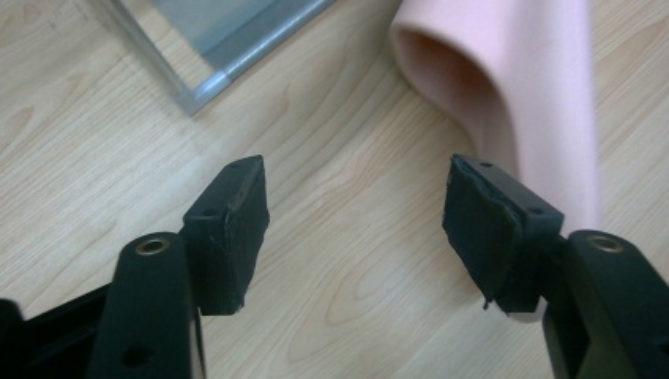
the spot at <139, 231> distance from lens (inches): 8
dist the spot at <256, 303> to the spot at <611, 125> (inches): 10
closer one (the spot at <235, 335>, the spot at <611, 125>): spot at <235, 335>
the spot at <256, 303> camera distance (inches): 8
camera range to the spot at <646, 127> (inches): 9
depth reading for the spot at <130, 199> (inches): 8
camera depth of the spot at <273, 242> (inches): 8
